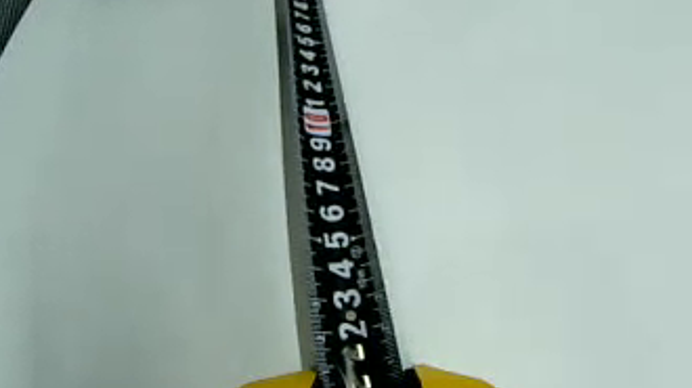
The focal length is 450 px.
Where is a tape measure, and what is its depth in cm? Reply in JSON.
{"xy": [334, 256], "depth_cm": 14.0}
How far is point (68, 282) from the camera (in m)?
0.132
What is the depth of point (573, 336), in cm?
13.1
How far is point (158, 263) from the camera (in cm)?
14.0
